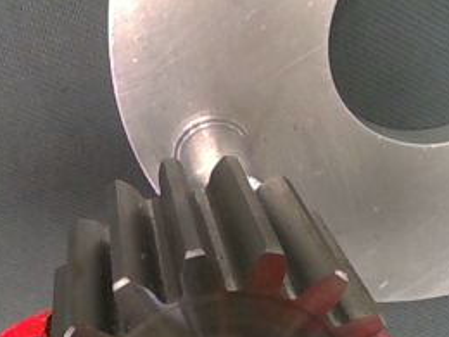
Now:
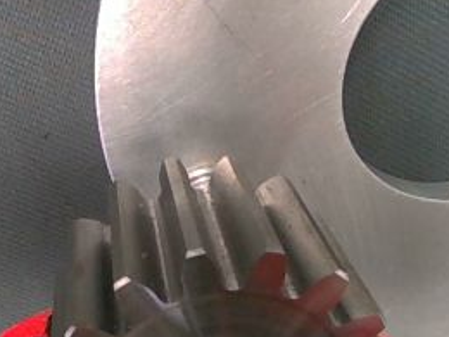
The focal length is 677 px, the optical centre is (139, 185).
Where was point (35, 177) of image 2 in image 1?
[54, 127]
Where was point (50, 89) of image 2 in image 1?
[68, 45]
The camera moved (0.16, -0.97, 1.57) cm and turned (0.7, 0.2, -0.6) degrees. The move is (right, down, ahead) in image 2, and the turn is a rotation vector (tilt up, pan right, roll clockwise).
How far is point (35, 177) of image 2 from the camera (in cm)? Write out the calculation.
Same point in image 1: (54, 127)
Lens distortion: small
Without the rotation = (54, 127) rotated by (-0.7, -0.2, 0.6) degrees = (52, 134)
Disparity in y = 134 - 177 = -43 px
Pixels from centre = 134 - 185 = -51 px
Depth = (focal length * move down - pixels from centre * move ahead) / disparity = (677 * (-0.97) - (-51) * 1.57) / (-43) = (-656.69 - (-80.07)) / (-43) = -576.62 / (-43) = 13.4 cm
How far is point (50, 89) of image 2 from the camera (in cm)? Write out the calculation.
Same point in image 1: (68, 45)
Lens distortion: small
Without the rotation = (68, 45) rotated by (-0.7, -0.2, 0.6) degrees = (67, 53)
Disparity in y = 53 - 89 = -36 px
Pixels from centre = 53 - 185 = -132 px
Depth = (focal length * move down - pixels from centre * move ahead) / disparity = (677 * (-0.97) - (-132) * 1.57) / (-36) = (-656.69 - (-207.24)) / (-36) = -449.45 / (-36) = 12.5 cm
